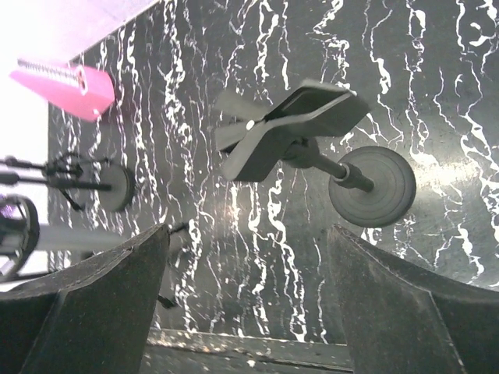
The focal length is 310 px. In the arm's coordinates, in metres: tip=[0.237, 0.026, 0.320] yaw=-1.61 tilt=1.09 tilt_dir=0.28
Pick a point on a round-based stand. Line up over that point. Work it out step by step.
Round-based stand: pixel (378, 208)
Going straight down, the gripper lands at: (367, 231)
Gap right in the image ≈ 0.018 m
Gap up in the image ≈ 0.030 m
Image right, in the arm's axes = (cos(yaw), sin(yaw)) = (cos(-1.61), sin(-1.61)) = (-0.039, -0.999)
Image up, in the arm's axes = (-sin(yaw), cos(yaw)) = (0.999, -0.039)
Move = gap right · image right + gap up · image up = 0.018 · (-0.039, -0.999) + 0.030 · (0.999, -0.039) = (0.029, -0.019) m
Target = tip + move = (0.237, 0.026) + (0.029, -0.019) = (0.266, 0.007) m
Distance to move = √(0.029² + (-0.019)²) = 0.035 m
Lined up to begin with (within 0.02 m)? 0.035 ≥ 0.02, so no
